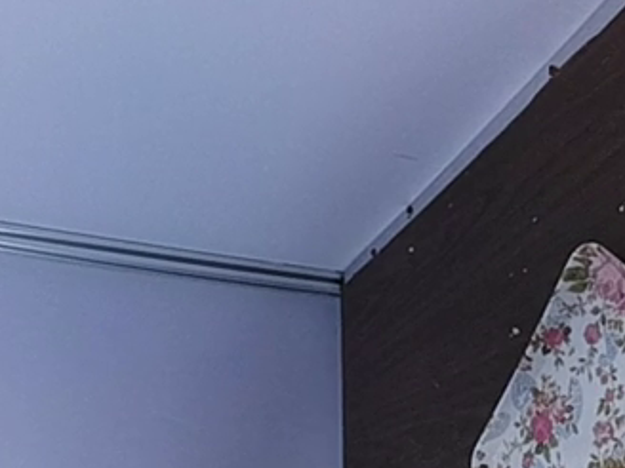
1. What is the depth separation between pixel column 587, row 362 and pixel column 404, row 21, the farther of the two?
3.5 inches.
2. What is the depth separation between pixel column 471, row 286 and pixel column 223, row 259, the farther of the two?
11.8 inches.
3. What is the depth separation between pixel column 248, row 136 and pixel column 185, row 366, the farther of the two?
6.8 inches.
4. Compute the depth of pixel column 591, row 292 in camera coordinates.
16.0 inches.
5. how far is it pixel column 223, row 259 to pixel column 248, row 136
10.8 inches.
